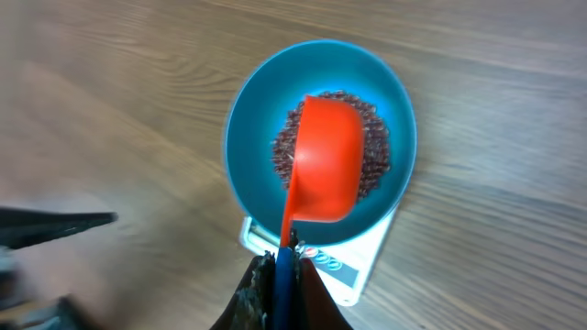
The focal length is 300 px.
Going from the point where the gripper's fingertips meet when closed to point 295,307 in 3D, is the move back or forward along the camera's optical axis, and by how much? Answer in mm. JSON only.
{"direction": "back", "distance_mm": 20}

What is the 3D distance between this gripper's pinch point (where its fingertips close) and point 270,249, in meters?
0.268

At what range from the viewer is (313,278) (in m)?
0.077

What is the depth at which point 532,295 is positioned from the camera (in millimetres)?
254

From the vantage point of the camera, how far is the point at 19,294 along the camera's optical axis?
645mm

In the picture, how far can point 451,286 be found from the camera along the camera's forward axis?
28.1 centimetres

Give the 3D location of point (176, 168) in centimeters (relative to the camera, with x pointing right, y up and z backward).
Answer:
(-17.3, -0.7, -44.9)

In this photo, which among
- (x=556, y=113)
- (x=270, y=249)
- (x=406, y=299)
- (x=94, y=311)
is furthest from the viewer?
(x=94, y=311)

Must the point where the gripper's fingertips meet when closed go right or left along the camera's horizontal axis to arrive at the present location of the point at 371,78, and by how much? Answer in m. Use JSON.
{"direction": "right", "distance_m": 0.069}

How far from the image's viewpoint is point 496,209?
0.268m

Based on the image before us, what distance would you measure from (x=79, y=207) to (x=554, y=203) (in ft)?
2.291

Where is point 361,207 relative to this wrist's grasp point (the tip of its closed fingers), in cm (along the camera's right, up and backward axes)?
(6.5, -0.5, -17.9)

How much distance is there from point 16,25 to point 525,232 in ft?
3.411

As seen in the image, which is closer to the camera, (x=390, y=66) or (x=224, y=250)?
(x=390, y=66)

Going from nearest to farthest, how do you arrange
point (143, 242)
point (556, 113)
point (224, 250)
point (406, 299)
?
point (556, 113) < point (406, 299) < point (224, 250) < point (143, 242)

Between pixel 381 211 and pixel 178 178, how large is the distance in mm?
321

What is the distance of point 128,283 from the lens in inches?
19.21

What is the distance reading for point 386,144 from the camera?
0.889 feet

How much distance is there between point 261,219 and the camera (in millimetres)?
264

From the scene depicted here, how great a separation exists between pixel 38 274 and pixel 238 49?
2.076 ft

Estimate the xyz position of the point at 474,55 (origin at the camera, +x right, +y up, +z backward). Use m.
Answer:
(0.175, 0.103, -0.280)

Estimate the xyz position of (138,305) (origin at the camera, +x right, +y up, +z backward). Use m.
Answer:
(-0.244, -0.228, -0.474)

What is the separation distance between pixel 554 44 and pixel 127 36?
0.588 metres

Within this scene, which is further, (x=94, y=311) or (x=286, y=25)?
(x=94, y=311)

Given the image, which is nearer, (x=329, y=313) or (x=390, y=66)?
(x=329, y=313)

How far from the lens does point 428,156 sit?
0.295m

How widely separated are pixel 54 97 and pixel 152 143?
12.76 inches
